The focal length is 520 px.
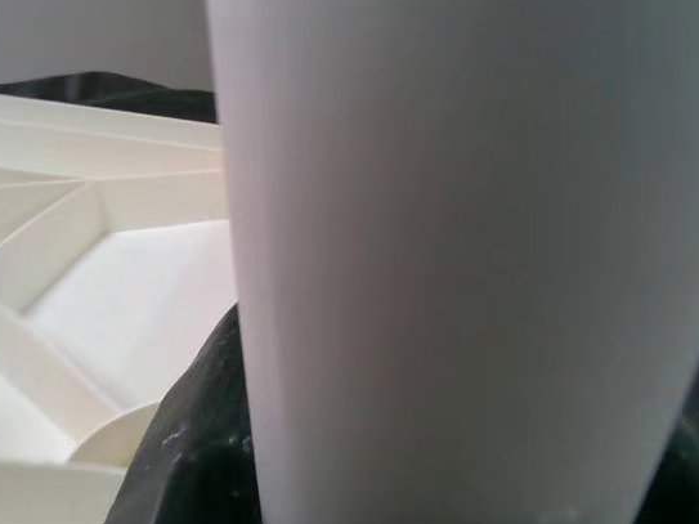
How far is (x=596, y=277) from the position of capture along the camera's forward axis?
0.050 m

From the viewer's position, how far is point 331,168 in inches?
1.92

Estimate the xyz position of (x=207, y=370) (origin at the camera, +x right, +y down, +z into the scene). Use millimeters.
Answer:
(-18, 14, 67)

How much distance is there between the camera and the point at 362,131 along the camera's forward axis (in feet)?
0.153

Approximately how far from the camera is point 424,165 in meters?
0.046

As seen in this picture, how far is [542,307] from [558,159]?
14mm

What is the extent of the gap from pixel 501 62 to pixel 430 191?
0.041 feet

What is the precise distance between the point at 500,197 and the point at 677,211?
0.064 ft

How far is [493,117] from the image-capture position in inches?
1.73

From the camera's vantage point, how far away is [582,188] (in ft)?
0.151

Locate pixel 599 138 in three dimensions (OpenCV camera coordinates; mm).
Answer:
(22, -11, 45)

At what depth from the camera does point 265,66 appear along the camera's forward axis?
1.95 inches

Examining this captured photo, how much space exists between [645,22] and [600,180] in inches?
0.53

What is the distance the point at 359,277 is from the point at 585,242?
2.1 centimetres

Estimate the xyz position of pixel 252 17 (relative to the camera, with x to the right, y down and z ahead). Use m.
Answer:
(-0.009, -0.024, 0.049)

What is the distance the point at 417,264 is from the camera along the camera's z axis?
49 mm

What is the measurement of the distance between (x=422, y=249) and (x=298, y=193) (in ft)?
0.044

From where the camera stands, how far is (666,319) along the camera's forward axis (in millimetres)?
57
